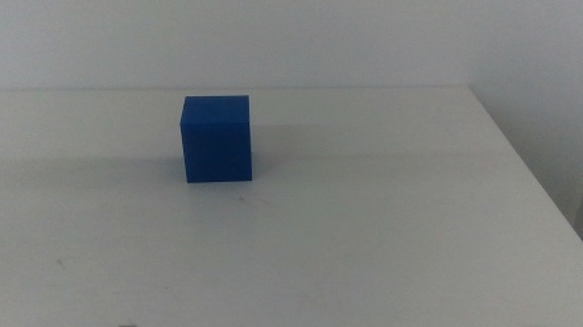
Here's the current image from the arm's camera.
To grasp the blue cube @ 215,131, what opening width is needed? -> 5.0 centimeters.
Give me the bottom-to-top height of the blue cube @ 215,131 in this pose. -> 5.3 centimeters.
